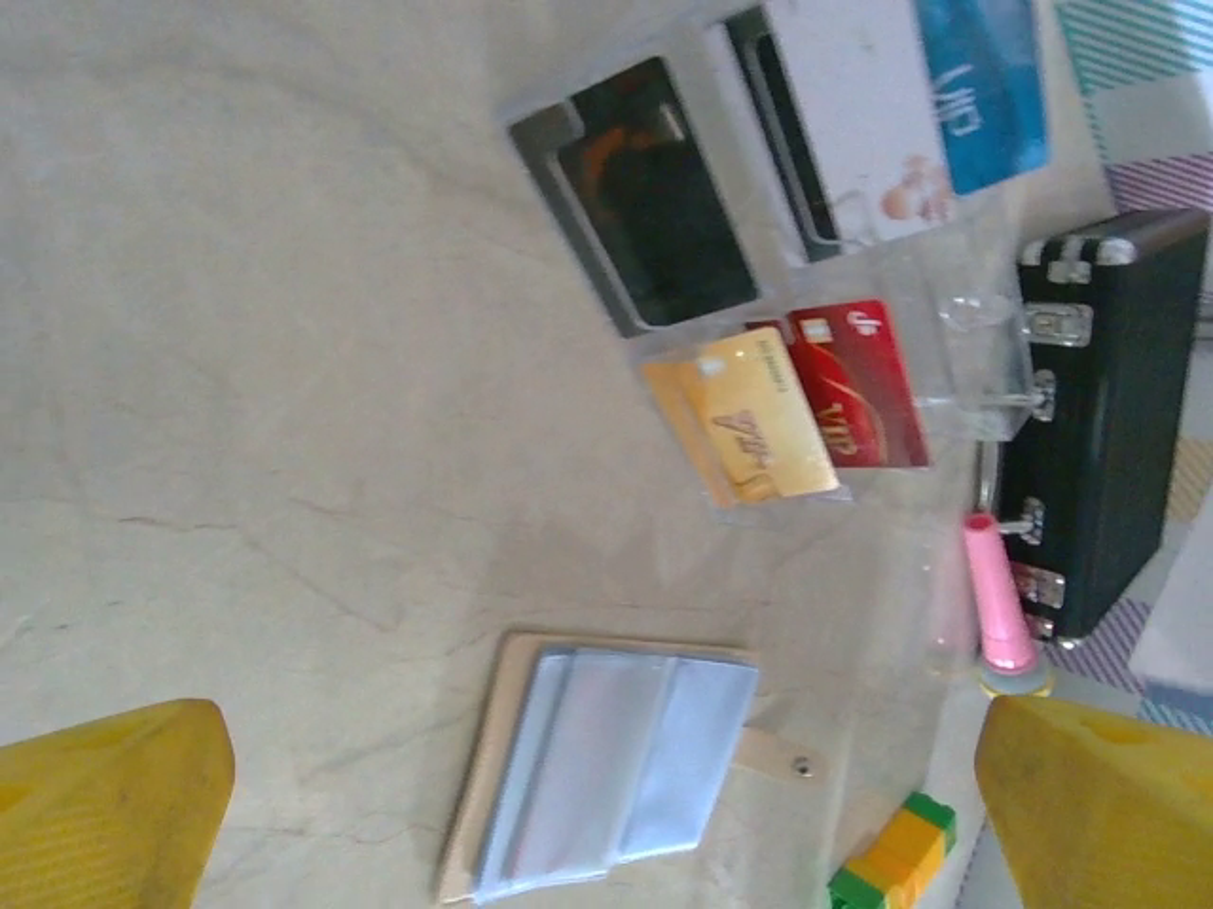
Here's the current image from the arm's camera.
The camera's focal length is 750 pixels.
[request] From the camera's angle, does the dark card at (654, 190) head right if it's pushed away from the red card at (863, 379)?
[1] yes [2] no
[reply] [2] no
[request] Looking at this photo, which side of the red card at (863, 379) holds the dark card at (654, 190), left or right?
[1] left [2] right
[reply] [1] left
